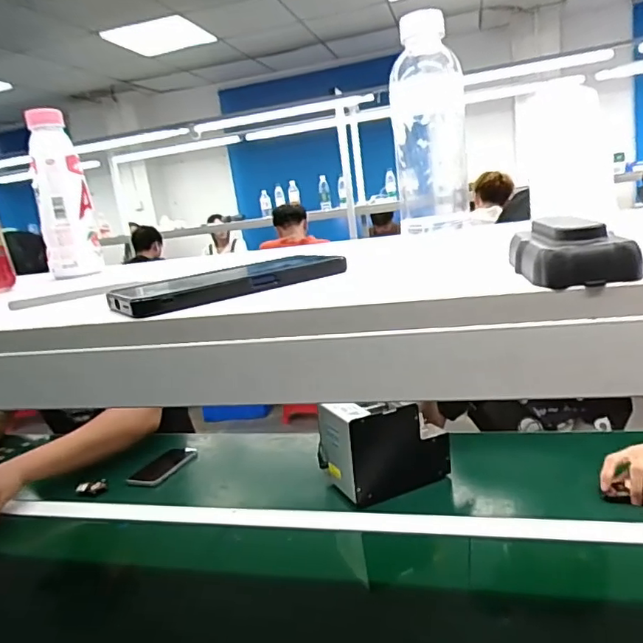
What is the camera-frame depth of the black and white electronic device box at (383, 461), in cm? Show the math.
Edges: (317, 457), (451, 457)
True span across the view ≈ 21.8 cm
Apparent span = 451 − 317 = 134 px
Focal length ≈ 540 px
Distance from the camera = focal length × true span ÷ apparent span = 540 × 21.8 ÷ 134 = 87.9 cm
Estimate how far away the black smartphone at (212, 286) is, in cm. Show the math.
Edges: (109, 306), (347, 262)
True span across the view ≈ 17.0 cm
Apparent span = √((347 − 109)² + (306 − 262)²) = 242 px
Distance from the camera = focal length × true span ÷ apparent span = 540 × 17.0 ÷ 242 = 37.9 cm
